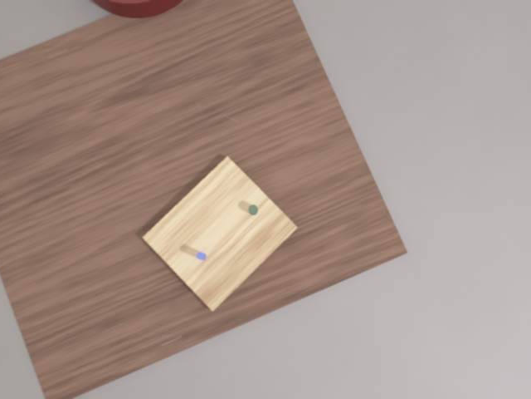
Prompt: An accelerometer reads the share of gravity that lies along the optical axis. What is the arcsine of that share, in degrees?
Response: 83 degrees

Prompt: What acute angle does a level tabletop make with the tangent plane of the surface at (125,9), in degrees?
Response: 90 degrees

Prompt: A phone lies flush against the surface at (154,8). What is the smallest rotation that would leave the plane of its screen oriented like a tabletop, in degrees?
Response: 90 degrees

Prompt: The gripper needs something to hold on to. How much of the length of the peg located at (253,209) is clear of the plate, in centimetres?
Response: 1 centimeter

